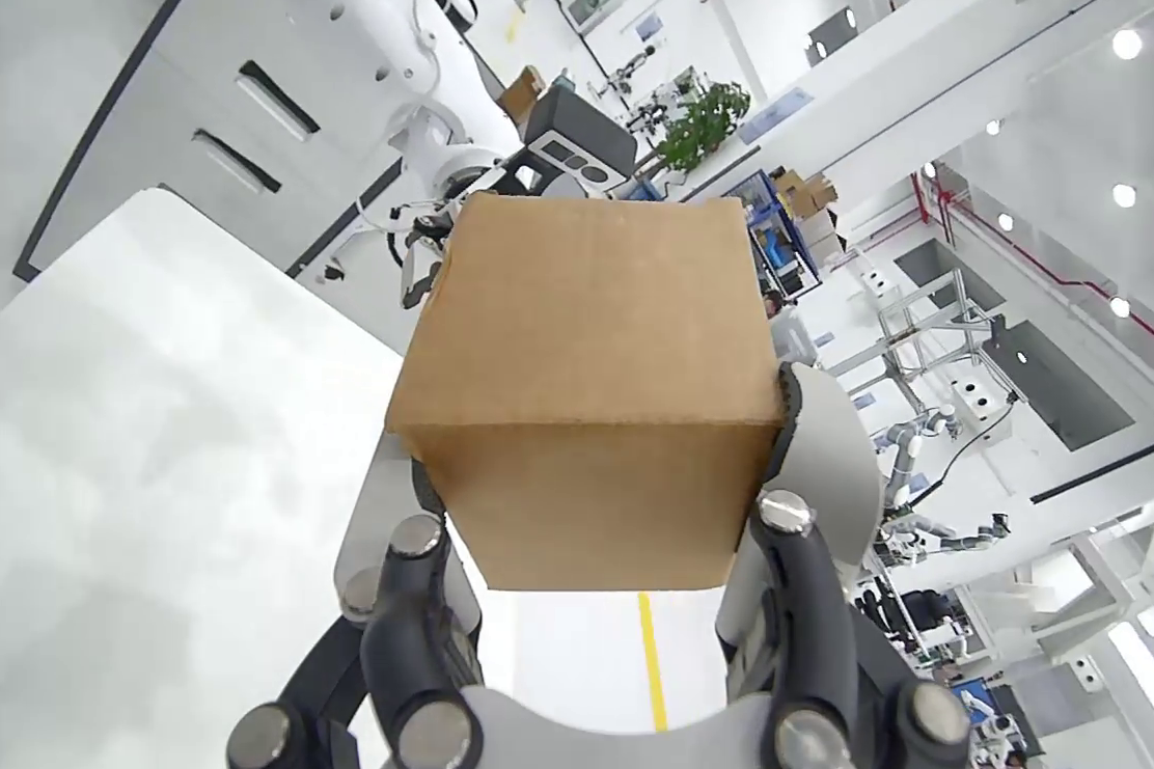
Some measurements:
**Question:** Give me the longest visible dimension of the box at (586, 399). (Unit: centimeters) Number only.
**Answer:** 11.4

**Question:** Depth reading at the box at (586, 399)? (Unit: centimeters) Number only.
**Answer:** 9.9

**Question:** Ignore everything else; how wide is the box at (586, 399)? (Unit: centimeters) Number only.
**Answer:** 7.7

